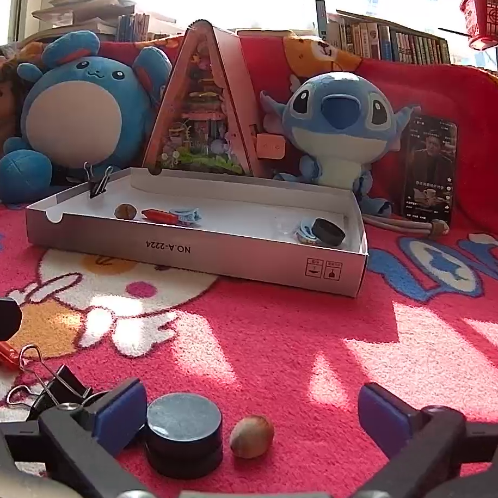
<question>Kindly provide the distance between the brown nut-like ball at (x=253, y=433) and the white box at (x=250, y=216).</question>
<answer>12.8 inches</answer>
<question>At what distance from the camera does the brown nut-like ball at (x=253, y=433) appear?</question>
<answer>6.4 inches</answer>
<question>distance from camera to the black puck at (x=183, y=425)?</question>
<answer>6.2 inches</answer>
